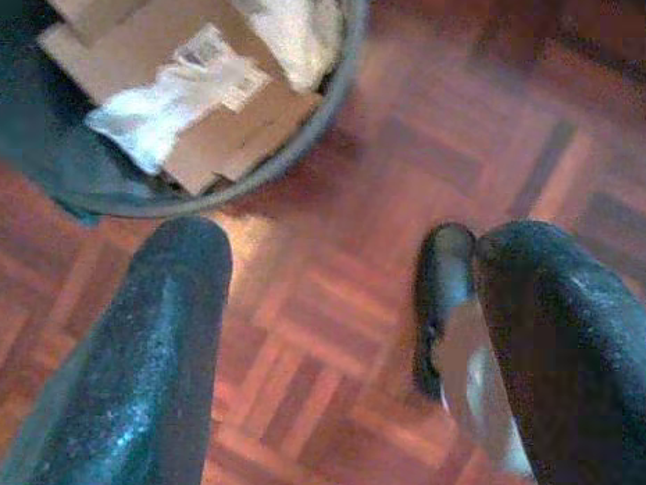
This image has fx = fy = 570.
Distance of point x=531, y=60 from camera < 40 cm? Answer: No
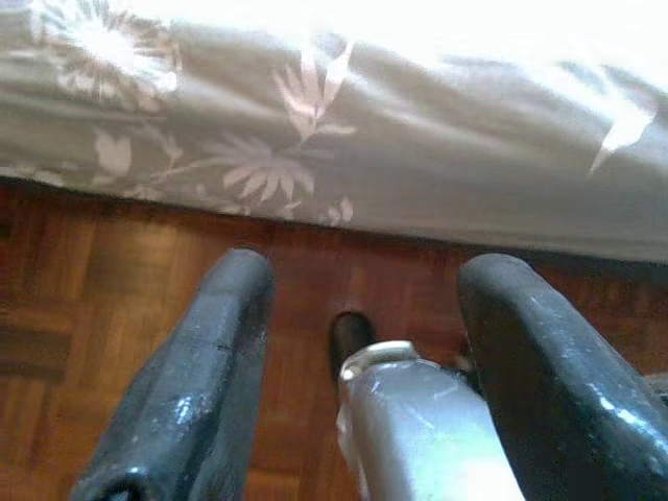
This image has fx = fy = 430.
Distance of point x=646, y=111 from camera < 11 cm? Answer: No
